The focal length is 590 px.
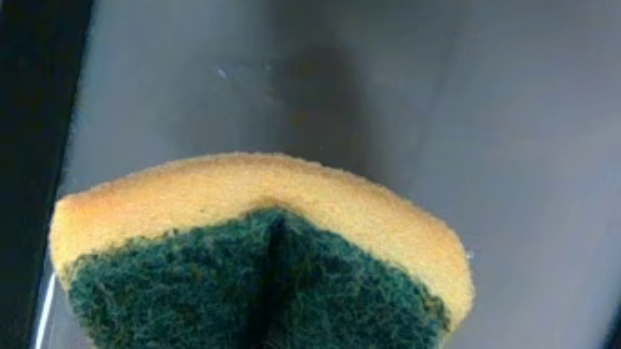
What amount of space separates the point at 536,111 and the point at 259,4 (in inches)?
3.28

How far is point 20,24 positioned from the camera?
0.14 metres

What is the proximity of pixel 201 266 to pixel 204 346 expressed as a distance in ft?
0.04

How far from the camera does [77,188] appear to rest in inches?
6.95

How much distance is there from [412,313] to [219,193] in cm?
2.9

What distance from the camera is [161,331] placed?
0.07 m

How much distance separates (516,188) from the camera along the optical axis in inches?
6.96

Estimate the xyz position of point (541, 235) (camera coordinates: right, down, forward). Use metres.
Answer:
(0.067, 0.018, 0.179)

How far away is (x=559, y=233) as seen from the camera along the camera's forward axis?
17.9 cm

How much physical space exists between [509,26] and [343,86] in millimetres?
47

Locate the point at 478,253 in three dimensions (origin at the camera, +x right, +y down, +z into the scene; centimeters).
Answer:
(4.9, 2.4, 18.0)

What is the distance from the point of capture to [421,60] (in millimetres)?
172

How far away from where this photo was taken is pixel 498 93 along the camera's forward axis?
173mm

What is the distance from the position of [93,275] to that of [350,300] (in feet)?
0.11

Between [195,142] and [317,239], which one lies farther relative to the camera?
[195,142]

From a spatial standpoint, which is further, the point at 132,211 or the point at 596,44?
the point at 596,44

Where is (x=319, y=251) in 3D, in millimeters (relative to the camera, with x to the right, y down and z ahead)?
(1, 10, 76)

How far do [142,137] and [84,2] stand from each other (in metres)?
0.04

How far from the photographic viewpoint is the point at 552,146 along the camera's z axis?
0.17m

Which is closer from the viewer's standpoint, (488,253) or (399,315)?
(399,315)

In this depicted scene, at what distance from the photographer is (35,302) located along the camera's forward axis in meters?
0.18
